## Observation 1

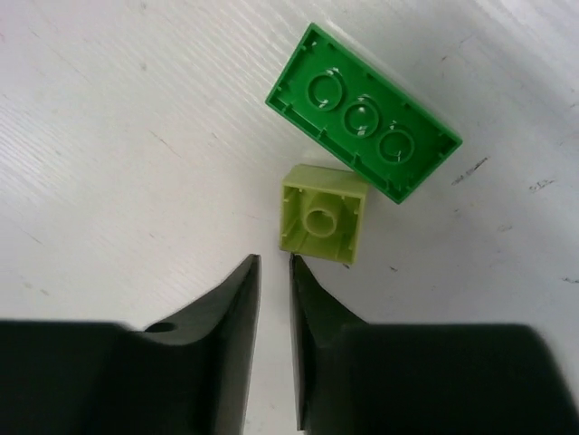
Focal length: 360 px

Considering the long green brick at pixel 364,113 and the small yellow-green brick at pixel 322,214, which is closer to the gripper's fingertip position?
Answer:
The small yellow-green brick.
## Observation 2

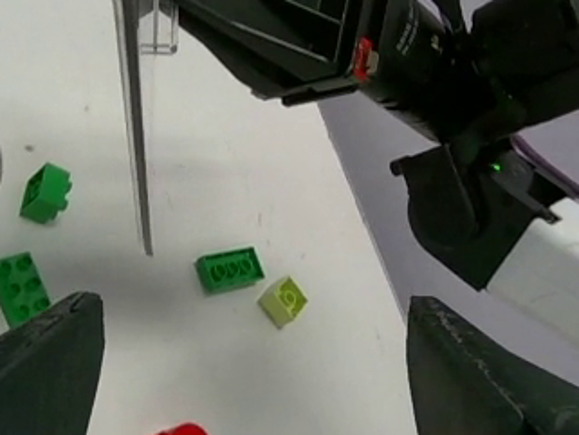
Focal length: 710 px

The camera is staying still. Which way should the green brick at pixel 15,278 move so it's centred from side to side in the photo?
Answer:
Right.
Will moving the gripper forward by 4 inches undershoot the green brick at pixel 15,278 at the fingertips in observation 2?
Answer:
Yes.
